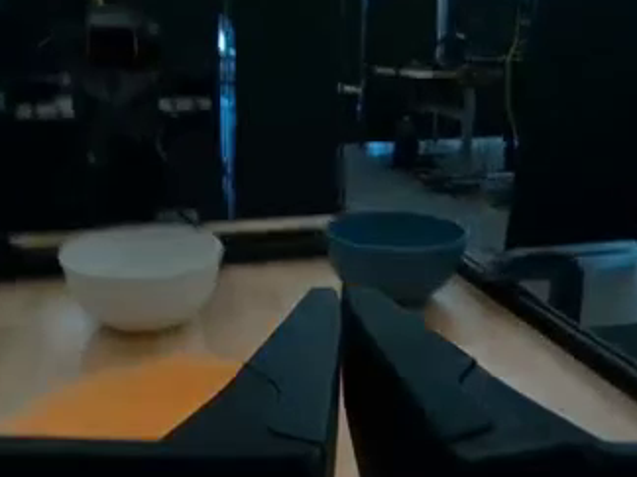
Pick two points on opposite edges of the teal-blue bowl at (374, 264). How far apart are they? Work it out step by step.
Physical size ≈ 12.7 cm
Edge pixels: (330, 242), (457, 267)
Size in pixels = sqrt((457 - 330)^2 + (267 - 242)^2) = 129 px
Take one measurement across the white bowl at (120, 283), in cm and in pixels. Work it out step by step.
Physical size ≈ 13.3 cm
Edge pixels: (65, 277), (217, 277)
Size in pixels = 217 - 65 = 152 px
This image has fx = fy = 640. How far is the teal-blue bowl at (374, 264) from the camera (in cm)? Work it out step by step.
Depth = focal length * physical size / size in pixels = 640 * 12.7 / 129 = 63.0 cm
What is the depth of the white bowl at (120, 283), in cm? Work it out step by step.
Depth = focal length * physical size / size in pixels = 640 * 13.3 / 152 = 56.0 cm
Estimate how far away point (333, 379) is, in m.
0.07
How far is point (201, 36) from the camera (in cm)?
277.4
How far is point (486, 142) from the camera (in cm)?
525.9
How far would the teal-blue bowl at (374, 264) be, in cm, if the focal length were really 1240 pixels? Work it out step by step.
Depth = focal length * physical size / size in pixels = 1240 * 12.7 / 129 = 122.1 cm
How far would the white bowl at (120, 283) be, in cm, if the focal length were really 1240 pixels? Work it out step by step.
Depth = focal length * physical size / size in pixels = 1240 * 13.3 / 152 = 108.5 cm
